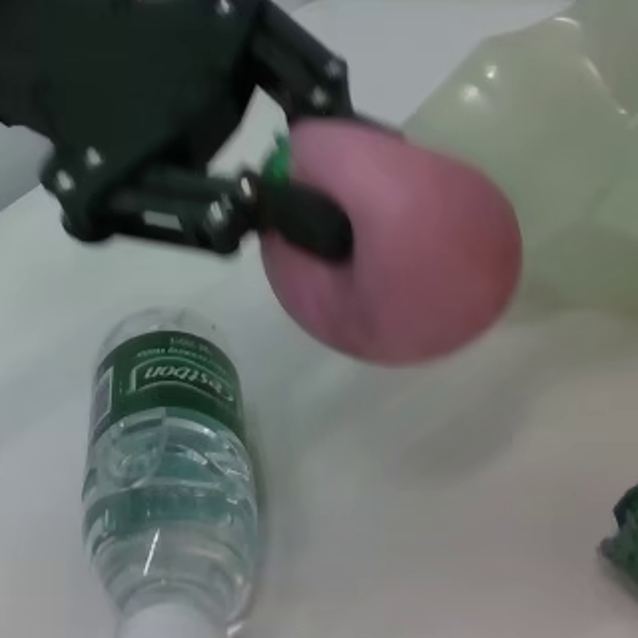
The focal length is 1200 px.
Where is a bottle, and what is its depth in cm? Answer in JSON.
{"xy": [166, 497], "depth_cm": 38.5}
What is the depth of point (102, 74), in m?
0.346
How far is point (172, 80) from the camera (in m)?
0.339
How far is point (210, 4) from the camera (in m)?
0.349
